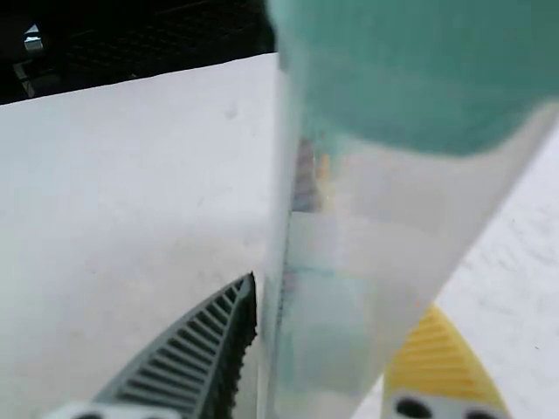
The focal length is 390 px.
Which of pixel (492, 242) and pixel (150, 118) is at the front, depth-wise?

Pixel (492, 242).

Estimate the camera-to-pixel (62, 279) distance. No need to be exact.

Around 27 cm.

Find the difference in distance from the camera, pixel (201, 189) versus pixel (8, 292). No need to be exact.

Around 6 cm.

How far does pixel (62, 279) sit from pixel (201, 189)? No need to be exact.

Around 12 cm.

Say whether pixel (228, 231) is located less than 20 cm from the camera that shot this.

No.

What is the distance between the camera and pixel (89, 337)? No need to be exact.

Around 24 cm.

